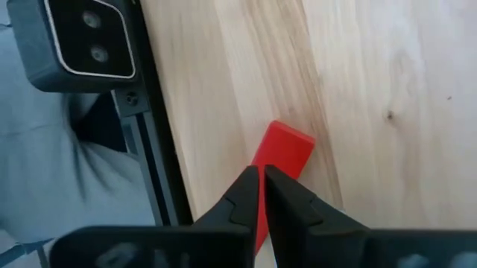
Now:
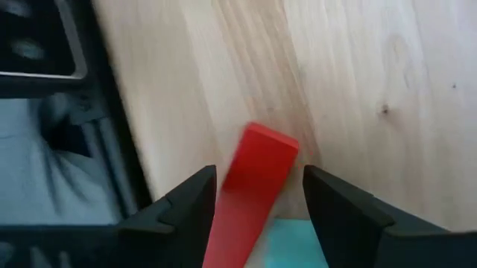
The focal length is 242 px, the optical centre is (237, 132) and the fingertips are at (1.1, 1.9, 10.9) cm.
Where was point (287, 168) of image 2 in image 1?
[304, 161]
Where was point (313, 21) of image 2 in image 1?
[331, 38]
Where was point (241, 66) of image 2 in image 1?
[267, 71]
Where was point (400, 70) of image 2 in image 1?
[404, 82]
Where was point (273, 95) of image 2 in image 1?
[294, 98]
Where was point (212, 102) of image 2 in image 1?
[241, 101]
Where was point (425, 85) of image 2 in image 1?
[425, 95]
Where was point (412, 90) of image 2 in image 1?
[413, 99]
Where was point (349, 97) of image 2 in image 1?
[359, 102]
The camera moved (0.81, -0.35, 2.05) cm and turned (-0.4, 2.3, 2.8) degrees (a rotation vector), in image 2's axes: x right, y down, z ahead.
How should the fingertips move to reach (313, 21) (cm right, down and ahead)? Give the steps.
Same point in image 1: (331, 38)
Lens distortion: small
Corrected for the turn = (331, 38) rotated by (0.4, -2.3, -2.8) degrees = (316, 33)
Shift in y = 33 − 21 = 12 px
Pixels from centre = 33 − 132 = -99 px
Depth = (focal length × move down − pixels from centre × move ahead) / shift = (242 × (-0.35) − (-99) × 2.05) / 12 = (-84.7 − (-202.95)) / 12 = 118.25 / 12 = 9.9 cm
Right of the camera = (x − centre x) × depth / focal length = (313 − 237) × 9.9 / 242 = 3.1 cm
Down from the camera = (y − centre y) × depth / focal length = (21 − 132) × 9.9 / 242 = -4.5 cm
Offset = (right, down, depth) − fingertips = (3.1, -4.5, 9.9) − (1.1, 1.9, 10.9) = (2.0, -6.4, -1.0) cm
Would the fingertips close on that exact spot? no
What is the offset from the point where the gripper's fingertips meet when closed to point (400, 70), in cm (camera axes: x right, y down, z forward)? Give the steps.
Same point in image 1: (404, 82)
Lens distortion: small
Corrected for the turn = (404, 82) rotated by (0.4, -2.3, -2.8) degrees = (388, 74)
Shift in x = 388 − 400 = -12 px
Pixels from centre = 388 − 237 = 151 px
Depth = (focal length × move right − pixels from centre × move ahead) / shift = (242 × 0.81 − 151 × 2.05) / (-12) = (196.02 − 309.55) / (-12) = -113.53 / (-12) = 9.5 cm
Right of the camera = (x − centre x) × depth / focal length = (400 − 237) × 9.5 / 242 = 6.4 cm
Down from the camera = (y − centre y) × depth / focal length = (70 − 132) × 9.5 / 242 = -2.4 cm
Offset = (right, down, depth) − fingertips = (6.4, -2.4, 9.5) − (1.1, 1.9, 10.9) = (5.3, -4.3, -1.4) cm
Would the fingertips close on that exact spot? no
